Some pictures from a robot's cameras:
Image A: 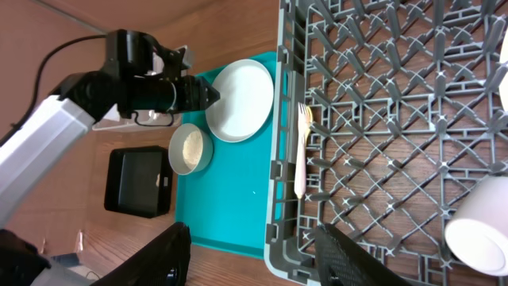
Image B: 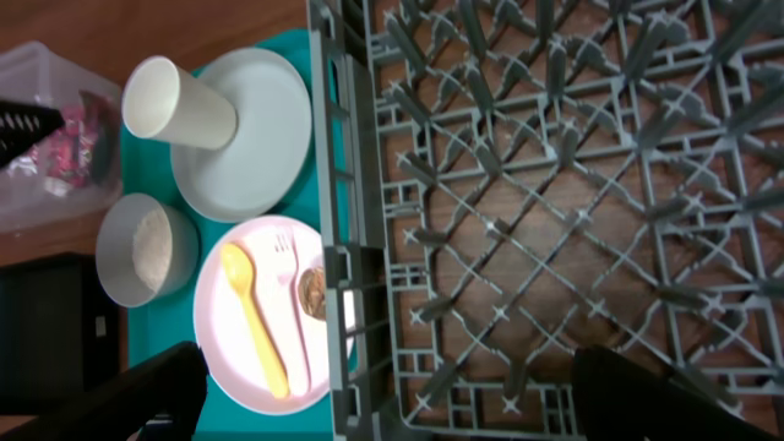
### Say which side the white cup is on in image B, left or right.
left

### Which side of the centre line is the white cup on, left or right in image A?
right

